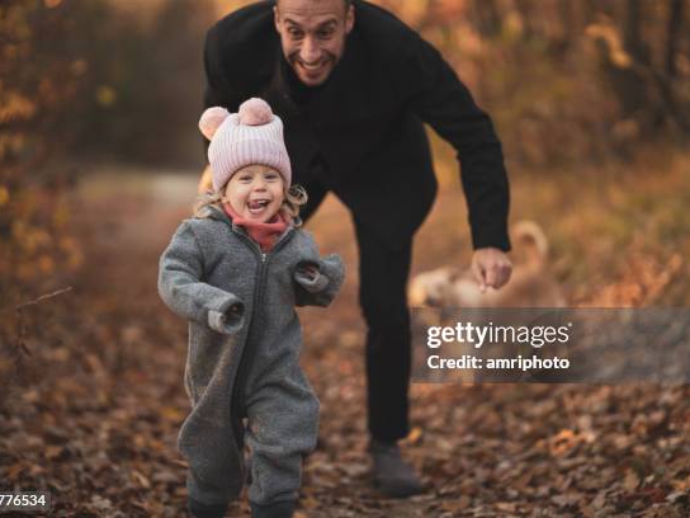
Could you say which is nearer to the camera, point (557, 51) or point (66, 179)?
point (66, 179)

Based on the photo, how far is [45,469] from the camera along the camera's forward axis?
12.3 ft

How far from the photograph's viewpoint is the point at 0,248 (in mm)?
5834

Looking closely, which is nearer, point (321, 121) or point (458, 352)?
point (321, 121)

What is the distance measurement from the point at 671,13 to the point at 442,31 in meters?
1.99

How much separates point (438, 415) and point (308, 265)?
2.73 m

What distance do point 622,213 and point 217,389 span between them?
4.92 m

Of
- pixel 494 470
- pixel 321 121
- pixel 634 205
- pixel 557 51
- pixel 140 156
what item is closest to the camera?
pixel 321 121

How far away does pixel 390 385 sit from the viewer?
13.3 feet

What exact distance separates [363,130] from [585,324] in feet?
8.78

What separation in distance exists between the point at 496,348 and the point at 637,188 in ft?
7.14

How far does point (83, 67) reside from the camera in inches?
246

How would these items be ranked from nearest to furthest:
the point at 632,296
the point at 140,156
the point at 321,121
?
the point at 321,121 → the point at 632,296 → the point at 140,156

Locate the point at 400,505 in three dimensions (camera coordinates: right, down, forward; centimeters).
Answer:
(24, 106, 394)

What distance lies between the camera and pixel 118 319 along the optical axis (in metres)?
7.29

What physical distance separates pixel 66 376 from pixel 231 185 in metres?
3.06

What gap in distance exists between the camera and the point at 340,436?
16.7 ft

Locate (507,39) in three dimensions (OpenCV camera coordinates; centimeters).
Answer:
(135, -182, 760)

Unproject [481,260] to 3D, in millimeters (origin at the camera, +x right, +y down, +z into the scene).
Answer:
(525, 7, 3517)

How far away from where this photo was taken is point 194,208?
2.94 metres

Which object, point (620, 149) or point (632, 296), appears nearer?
point (632, 296)

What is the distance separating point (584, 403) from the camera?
4.89m

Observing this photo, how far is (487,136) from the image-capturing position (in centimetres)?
368
